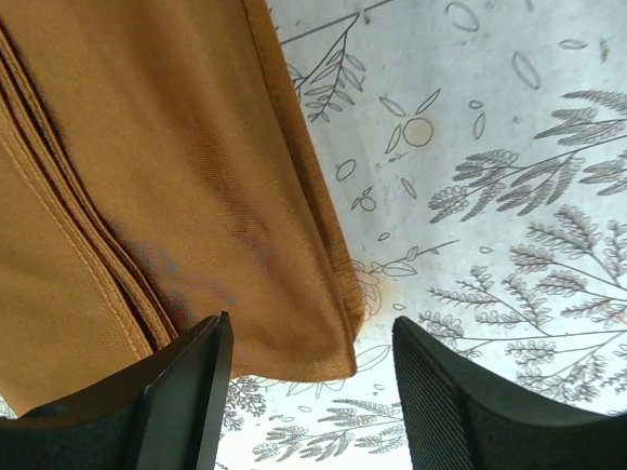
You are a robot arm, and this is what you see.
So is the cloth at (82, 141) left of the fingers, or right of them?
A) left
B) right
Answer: A
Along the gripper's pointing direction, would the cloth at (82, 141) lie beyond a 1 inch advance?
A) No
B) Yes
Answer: B
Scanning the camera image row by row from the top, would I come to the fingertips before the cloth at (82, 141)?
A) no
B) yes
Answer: A
